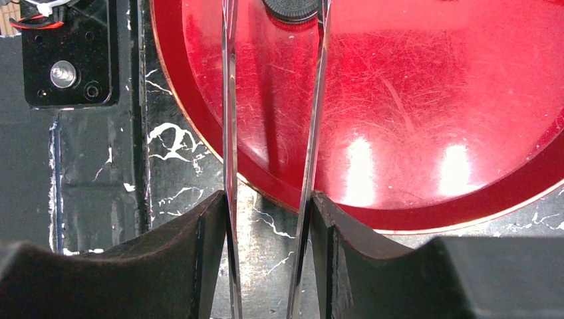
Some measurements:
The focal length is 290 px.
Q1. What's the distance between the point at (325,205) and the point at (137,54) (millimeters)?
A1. About 181 millimetres.

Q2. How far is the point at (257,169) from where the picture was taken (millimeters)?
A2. About 192 millimetres.

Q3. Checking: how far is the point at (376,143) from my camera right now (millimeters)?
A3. About 191 millimetres.

